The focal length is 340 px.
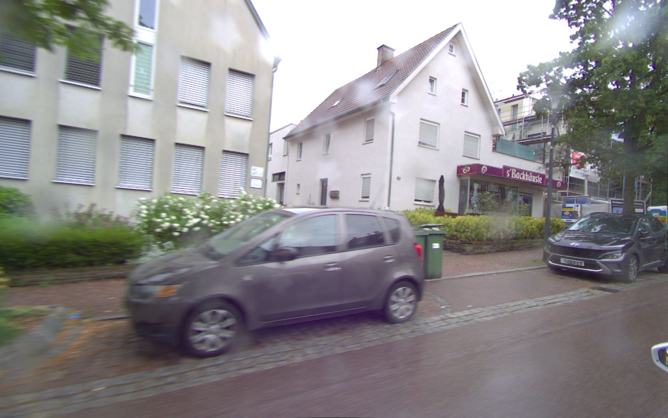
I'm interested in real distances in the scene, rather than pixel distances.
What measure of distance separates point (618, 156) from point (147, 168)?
17981mm

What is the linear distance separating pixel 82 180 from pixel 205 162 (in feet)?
11.5

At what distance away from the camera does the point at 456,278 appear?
7559mm

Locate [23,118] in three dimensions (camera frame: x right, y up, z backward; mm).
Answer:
(-8613, 2443, -9419)

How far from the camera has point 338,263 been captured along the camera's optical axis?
4272 mm

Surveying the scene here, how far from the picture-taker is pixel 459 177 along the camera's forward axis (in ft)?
58.5

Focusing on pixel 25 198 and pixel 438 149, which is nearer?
pixel 25 198

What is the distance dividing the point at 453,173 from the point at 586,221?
9.63 meters

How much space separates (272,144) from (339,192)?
11.0m

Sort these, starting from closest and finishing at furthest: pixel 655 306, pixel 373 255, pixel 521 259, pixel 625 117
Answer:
pixel 373 255, pixel 655 306, pixel 521 259, pixel 625 117

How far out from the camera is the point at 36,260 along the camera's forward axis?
620 cm

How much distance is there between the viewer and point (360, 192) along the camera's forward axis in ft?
54.8

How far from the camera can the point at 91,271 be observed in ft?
21.0

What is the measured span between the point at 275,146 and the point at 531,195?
1808cm

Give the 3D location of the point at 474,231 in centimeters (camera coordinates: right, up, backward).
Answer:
(490, -68, -1222)

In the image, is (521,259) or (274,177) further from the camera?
(274,177)

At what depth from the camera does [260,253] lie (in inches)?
152

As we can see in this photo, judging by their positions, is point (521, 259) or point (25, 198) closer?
point (25, 198)

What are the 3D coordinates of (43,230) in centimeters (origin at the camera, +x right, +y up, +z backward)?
(-570, -36, -665)

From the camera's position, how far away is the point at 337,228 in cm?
437

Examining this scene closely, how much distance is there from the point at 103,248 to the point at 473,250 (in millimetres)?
10576

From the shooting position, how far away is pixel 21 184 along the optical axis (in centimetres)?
933

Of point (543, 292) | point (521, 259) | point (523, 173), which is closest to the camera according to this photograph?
point (543, 292)
